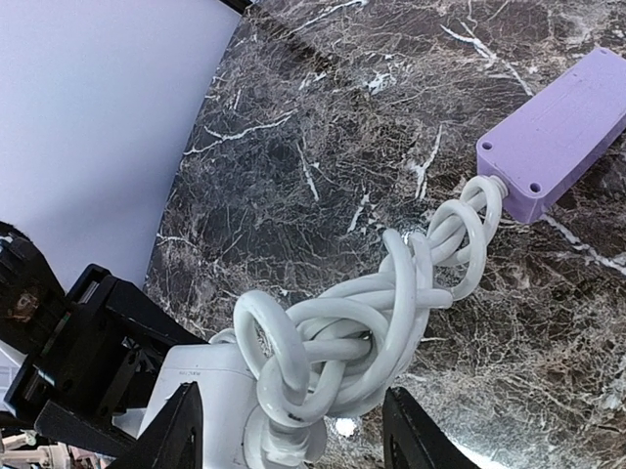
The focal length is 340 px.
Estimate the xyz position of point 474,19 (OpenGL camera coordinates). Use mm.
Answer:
(169, 215, -255)

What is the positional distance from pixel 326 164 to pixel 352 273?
4.74 inches

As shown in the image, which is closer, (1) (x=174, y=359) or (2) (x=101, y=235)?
(1) (x=174, y=359)

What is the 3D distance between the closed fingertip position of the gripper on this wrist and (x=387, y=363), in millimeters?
29

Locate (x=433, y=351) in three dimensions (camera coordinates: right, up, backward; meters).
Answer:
(0.099, -0.089, -0.233)

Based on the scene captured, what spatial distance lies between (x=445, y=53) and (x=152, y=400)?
357 mm

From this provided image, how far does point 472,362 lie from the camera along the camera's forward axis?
0.692 ft

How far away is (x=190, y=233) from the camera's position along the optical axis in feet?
1.659

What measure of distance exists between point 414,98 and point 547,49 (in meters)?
0.138

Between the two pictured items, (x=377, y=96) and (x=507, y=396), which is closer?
(x=507, y=396)

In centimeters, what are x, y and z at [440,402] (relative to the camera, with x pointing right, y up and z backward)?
(10.3, -12.6, -21.9)

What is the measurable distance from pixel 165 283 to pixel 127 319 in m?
0.407

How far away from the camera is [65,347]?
5.22 inches

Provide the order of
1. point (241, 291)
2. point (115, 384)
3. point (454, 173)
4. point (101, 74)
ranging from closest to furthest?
point (115, 384) → point (454, 173) → point (241, 291) → point (101, 74)

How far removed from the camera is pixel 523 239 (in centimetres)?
20.5

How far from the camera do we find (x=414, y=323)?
0.342ft

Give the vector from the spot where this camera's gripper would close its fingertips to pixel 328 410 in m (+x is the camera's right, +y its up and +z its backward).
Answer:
(0.007, -0.003, -0.002)

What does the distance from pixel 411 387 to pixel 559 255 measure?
0.150m

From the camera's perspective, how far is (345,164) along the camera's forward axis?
32.9 centimetres

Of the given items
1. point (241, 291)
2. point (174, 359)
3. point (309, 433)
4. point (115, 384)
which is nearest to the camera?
point (309, 433)

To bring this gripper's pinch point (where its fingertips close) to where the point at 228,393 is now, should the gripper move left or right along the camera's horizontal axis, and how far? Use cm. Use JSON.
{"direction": "left", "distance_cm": 3.0}

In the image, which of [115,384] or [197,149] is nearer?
[115,384]

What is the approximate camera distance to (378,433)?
244 mm

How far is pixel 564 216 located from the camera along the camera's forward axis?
18.6 cm

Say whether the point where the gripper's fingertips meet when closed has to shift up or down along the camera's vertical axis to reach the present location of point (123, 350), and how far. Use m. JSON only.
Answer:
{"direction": "down", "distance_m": 0.020}

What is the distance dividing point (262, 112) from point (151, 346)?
36.0 centimetres

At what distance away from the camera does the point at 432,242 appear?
5.78 inches
